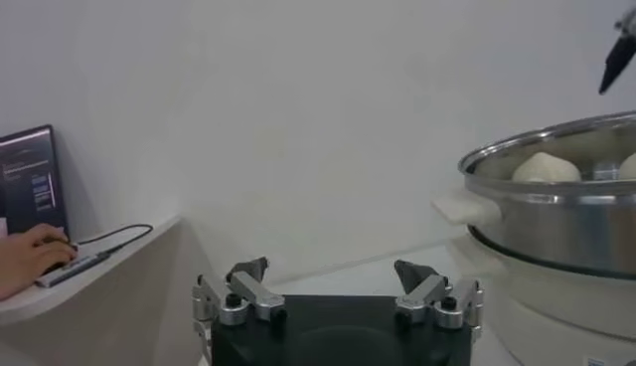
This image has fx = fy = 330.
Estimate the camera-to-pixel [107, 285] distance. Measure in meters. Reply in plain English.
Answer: Around 0.743 metres.
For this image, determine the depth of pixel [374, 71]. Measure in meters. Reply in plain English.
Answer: I'd estimate 0.620 metres.
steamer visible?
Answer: Yep.
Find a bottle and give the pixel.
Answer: I can't answer that: there isn't a bottle in the photo.
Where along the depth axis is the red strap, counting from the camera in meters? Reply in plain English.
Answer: No red strap in view, so I can't say.
